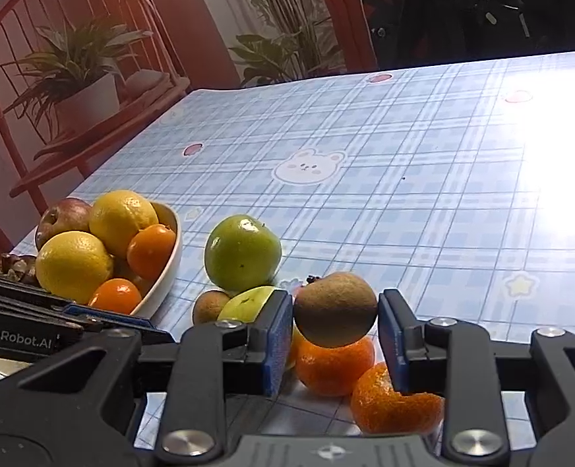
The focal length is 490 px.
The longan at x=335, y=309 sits 13.9 cm from the camera.
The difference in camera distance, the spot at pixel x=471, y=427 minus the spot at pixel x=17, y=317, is -11.1 cm.
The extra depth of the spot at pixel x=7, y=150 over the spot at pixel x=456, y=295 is 64.1 cm.
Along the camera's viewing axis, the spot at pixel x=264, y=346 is 9.9 cm out.
